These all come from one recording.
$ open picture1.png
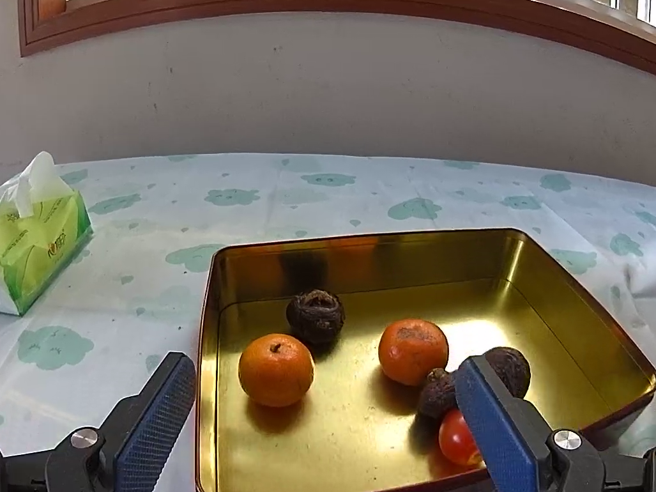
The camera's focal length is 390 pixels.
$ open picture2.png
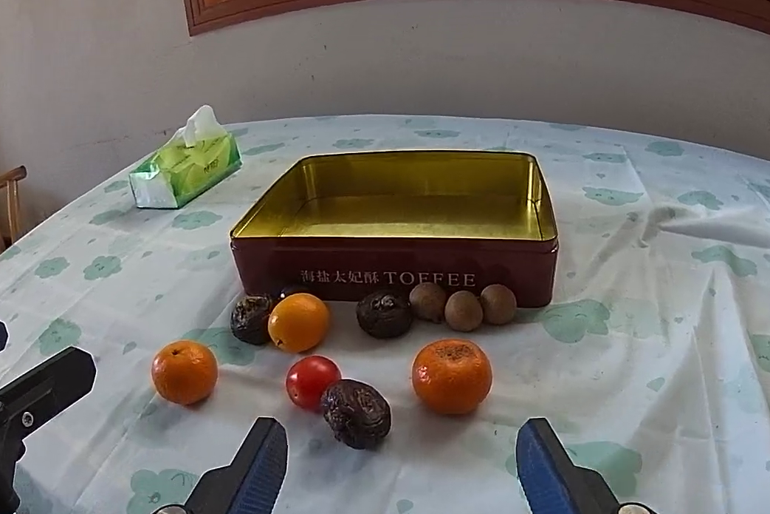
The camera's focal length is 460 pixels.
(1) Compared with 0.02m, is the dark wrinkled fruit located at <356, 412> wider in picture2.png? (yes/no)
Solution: yes
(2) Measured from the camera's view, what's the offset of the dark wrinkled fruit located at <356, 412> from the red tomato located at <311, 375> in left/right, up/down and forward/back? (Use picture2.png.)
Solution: right: 0.026m, down: 0.014m, back: 0.023m
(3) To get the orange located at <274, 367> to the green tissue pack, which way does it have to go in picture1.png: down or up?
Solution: up
